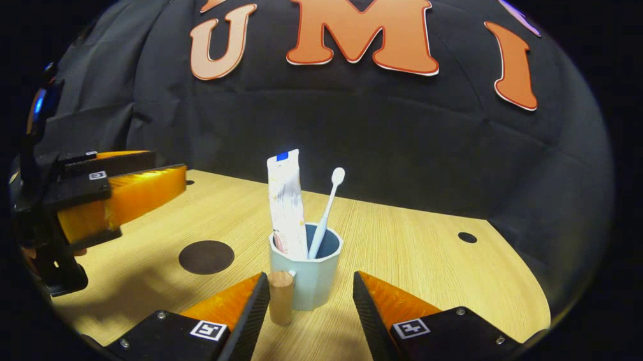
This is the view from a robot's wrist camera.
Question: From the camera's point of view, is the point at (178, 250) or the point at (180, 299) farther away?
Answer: the point at (178, 250)

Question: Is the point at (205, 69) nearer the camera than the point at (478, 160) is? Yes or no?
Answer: no

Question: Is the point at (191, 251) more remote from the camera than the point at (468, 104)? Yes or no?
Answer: no

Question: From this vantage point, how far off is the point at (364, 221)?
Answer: ~17.2 inches

